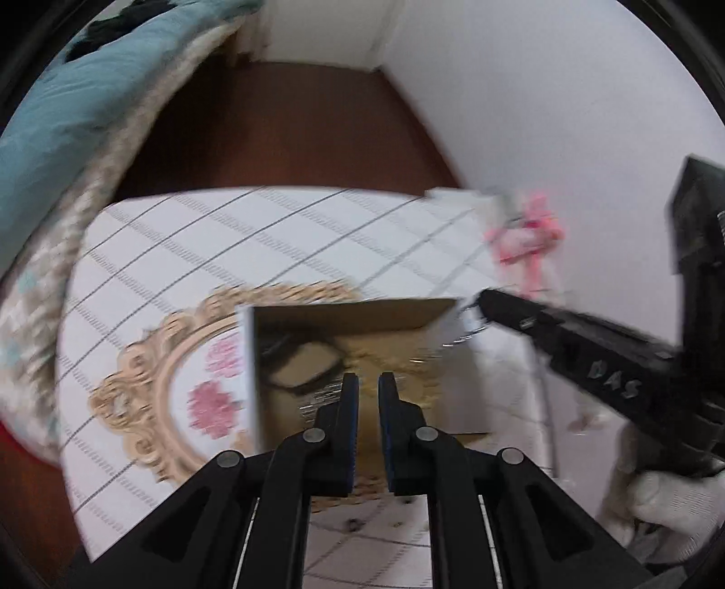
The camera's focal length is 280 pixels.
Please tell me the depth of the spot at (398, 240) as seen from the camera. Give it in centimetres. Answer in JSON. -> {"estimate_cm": 33.2}
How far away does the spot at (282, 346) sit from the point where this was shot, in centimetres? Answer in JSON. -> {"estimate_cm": 21.0}
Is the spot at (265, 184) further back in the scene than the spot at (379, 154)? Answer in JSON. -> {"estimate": false}
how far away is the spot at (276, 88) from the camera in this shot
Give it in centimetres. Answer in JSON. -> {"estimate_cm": 115.0}
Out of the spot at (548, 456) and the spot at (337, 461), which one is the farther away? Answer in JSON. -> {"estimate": "spot at (548, 456)"}
